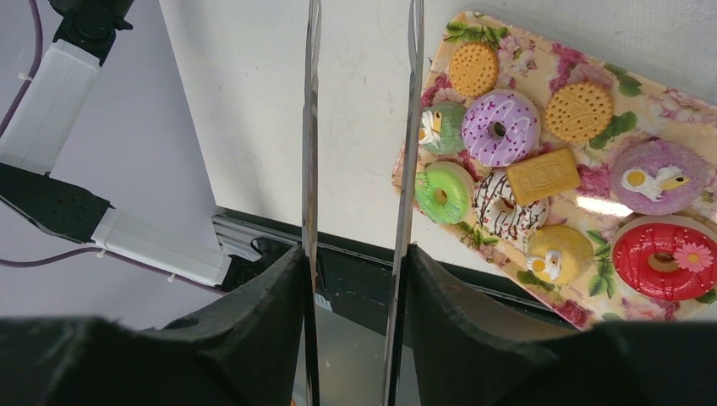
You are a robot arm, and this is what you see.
Query: how far is the flowered tray located at (669, 106) from the point at (501, 178) in real life
Tell me briefly.
Result: Roughly 128 millimetres.
Query: Tell me the distance from the viewpoint to the red donut located at (661, 258). Tell me briefly.
Result: Around 277 millimetres.
Query: Depth estimate for the green donut located at (441, 193), please. Tell me briefly.
Result: Around 397 millimetres.
Query: Work out how much farther the point at (324, 237) lies from the camera than the flowered tray located at (669, 106) does. Tell me briefly.
Result: 360 millimetres behind.
Query: Depth estimate for the purple donut located at (500, 128), please. Tell me briefly.
Result: Approximately 342 millimetres.
Query: Looking at this photo, what's the depth of the point at (501, 178)? Tell me briefly.
Result: 334 millimetres, roughly.
Query: I want to know how far the point at (471, 115) is from the camera. Tell me briefly.
Result: 329 millimetres from the camera.
